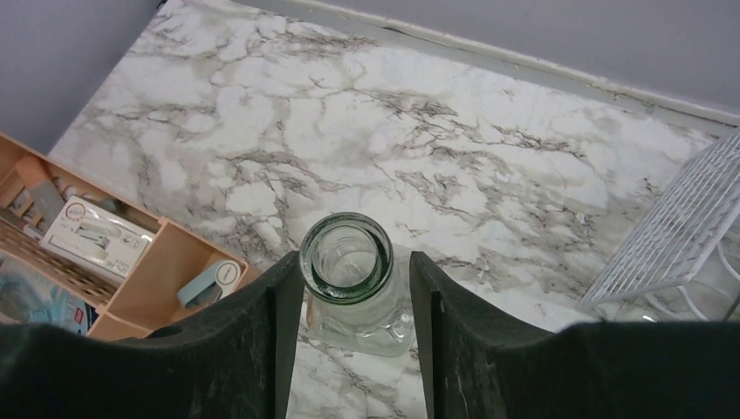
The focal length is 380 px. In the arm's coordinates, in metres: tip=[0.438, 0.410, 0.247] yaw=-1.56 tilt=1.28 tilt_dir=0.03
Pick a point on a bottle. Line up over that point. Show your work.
Bottle: pixel (352, 268)
Spot straight below the gripper: (358, 259)
Error right in the image ≈ 0.002 m
Error up in the image ≈ -0.011 m
Image right, in the arm's axes = (cos(yaw), sin(yaw)) = (cos(-1.56), sin(-1.56)) = (0.011, -1.000)
Image up, in the arm's axes = (-sin(yaw), cos(yaw)) = (1.000, 0.011)
Move = error right · image right + error up · image up = 0.002 · (0.011, -1.000) + (-0.011) · (1.000, 0.011) = (-0.011, -0.002) m
Goal = tip + move = (0.438, 0.410) + (-0.011, -0.002) = (0.427, 0.408) m
Distance to move = √((-0.011)² + (-0.002)²) = 0.011 m
Already lined up (within 0.02 m)? 0.011 < 0.02, so yes
